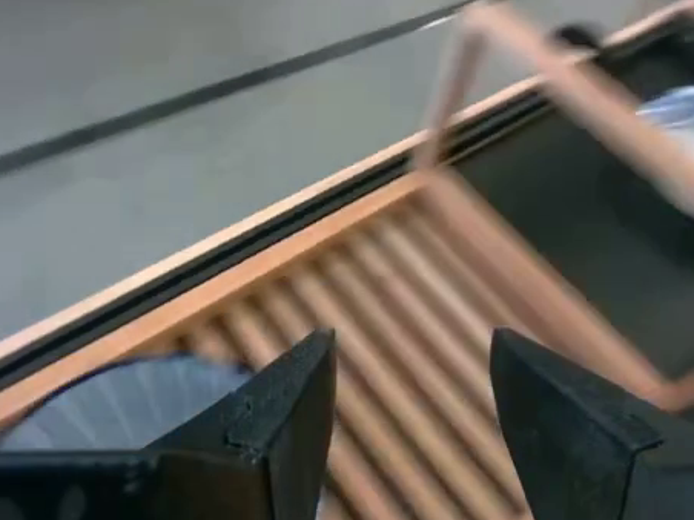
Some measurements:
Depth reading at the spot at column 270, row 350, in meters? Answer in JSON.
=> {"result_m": 0.331}
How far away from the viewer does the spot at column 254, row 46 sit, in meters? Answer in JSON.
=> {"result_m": 1.899}
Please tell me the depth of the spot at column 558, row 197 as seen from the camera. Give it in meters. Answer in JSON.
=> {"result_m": 0.439}
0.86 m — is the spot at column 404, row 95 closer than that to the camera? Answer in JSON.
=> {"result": false}
